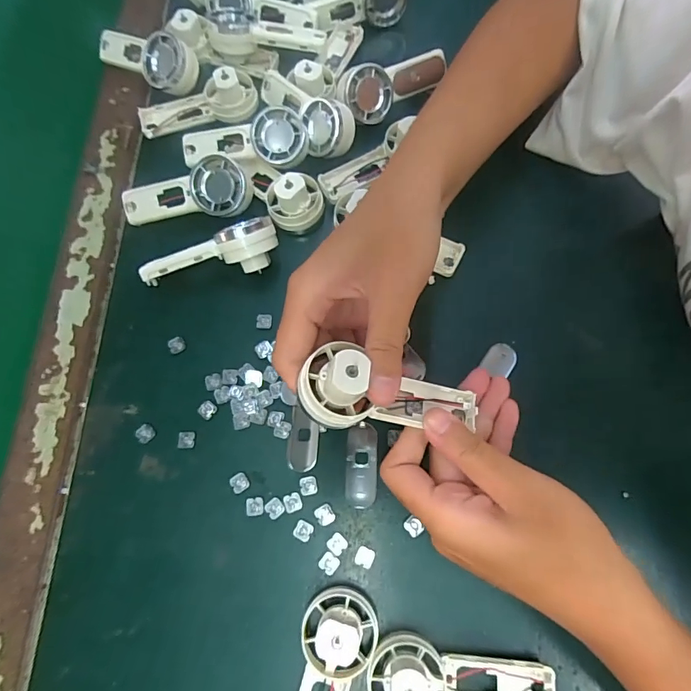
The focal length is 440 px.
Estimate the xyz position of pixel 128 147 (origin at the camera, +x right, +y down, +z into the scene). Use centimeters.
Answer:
(-17.1, -15.6, 35.3)

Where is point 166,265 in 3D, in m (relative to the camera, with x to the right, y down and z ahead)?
(-0.118, -0.053, 0.295)

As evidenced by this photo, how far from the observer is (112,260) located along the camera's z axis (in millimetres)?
325

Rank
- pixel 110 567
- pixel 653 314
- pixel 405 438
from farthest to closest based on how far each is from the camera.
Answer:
pixel 653 314, pixel 110 567, pixel 405 438

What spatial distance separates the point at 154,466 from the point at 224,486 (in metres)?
0.046

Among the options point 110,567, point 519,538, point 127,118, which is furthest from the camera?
point 127,118

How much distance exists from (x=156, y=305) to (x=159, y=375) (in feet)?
0.165

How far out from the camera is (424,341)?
0.348 meters

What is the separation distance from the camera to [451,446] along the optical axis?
214 millimetres

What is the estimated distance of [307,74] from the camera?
33.2 cm

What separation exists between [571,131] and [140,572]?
1.296ft

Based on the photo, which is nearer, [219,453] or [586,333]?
[219,453]

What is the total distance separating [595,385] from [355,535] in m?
0.209

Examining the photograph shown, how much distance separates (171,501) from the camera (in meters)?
0.270

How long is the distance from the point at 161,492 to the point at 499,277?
0.904ft

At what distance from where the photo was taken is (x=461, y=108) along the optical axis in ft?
0.810

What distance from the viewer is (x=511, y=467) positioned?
0.207 meters

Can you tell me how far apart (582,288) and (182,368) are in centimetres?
28.9

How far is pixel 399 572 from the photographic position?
25.4 centimetres

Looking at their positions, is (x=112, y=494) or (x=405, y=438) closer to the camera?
(x=405, y=438)

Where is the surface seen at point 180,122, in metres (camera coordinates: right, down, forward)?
(-0.129, -0.174, 0.348)

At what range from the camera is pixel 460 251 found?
0.994 ft

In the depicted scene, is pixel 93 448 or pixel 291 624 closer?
pixel 291 624
